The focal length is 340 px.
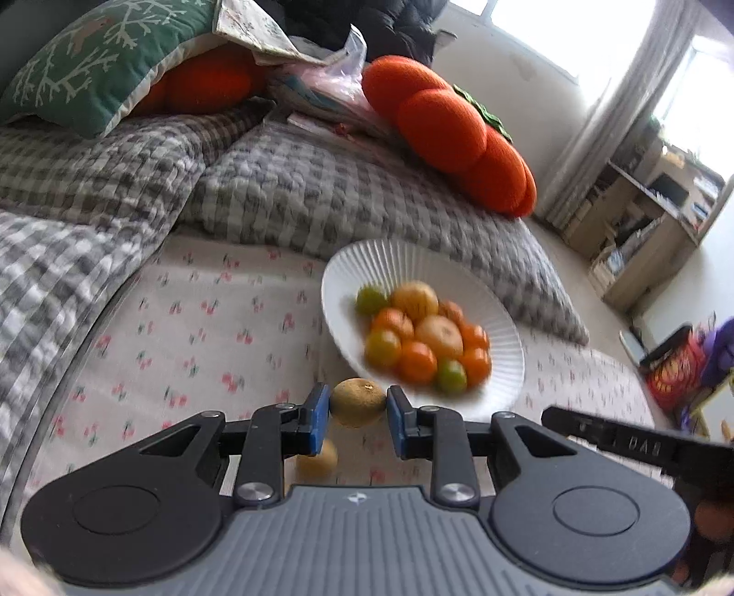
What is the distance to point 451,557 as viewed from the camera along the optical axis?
0.043 meters

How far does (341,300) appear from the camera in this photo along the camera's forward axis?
11.62 inches

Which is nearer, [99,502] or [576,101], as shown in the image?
[99,502]

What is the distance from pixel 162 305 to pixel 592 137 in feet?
8.003

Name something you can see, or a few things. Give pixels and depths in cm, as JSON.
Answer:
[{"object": "white ribbed bowl", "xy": [458, 270], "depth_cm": 37.9}, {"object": "yellow-green citrus fruit", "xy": [357, 403], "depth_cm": 14.3}]

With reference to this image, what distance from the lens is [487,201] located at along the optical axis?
0.461 meters

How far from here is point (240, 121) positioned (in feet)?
1.567

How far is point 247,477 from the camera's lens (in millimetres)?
65

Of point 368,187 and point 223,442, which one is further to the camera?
point 368,187

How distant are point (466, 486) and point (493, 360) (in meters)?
0.279

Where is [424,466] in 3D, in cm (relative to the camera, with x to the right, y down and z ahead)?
(5.3, 12.2, 24.9)

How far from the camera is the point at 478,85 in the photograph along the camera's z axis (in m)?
1.719

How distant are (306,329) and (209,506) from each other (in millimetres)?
252

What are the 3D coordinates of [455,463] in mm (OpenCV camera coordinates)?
(23, 34, 70)

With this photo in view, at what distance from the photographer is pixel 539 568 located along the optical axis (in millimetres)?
37

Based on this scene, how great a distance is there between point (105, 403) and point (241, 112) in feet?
1.683

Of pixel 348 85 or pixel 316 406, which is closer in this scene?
pixel 316 406

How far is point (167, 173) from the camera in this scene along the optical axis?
0.934ft
